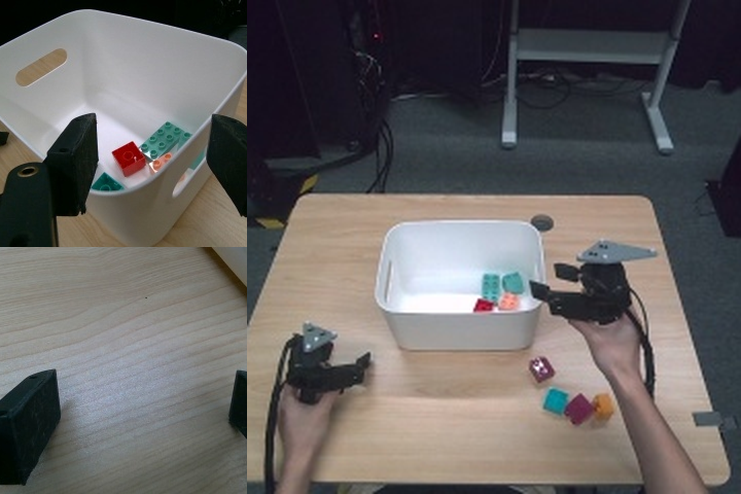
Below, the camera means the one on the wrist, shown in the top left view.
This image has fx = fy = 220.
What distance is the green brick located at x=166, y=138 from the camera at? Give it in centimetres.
30.0 cm.

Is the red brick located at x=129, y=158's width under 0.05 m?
Yes.

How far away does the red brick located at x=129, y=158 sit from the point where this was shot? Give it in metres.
0.289 m.

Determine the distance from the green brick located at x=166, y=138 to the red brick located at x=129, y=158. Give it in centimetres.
5.6 cm.

